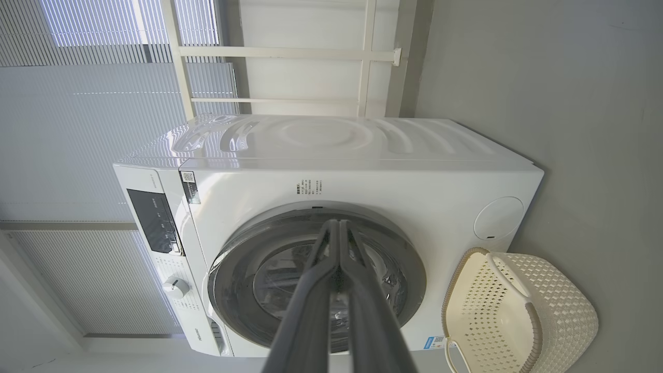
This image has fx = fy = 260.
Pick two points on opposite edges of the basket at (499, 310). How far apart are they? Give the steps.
Actual size ≈ 29.6 cm
Endpoints: (442, 310), (594, 310)
Size in the image = 594 - 442 = 152 px
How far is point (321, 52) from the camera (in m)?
1.10
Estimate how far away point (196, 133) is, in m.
0.54
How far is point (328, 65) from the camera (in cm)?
114.9
